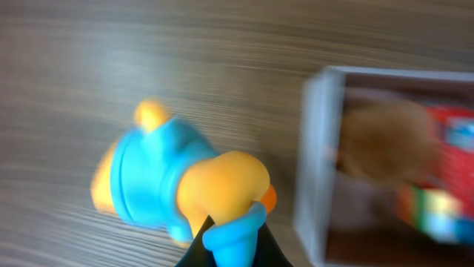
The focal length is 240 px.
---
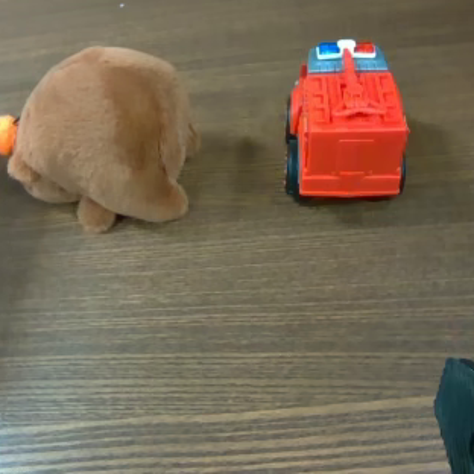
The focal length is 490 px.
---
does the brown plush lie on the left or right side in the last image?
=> left
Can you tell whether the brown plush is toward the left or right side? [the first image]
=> right
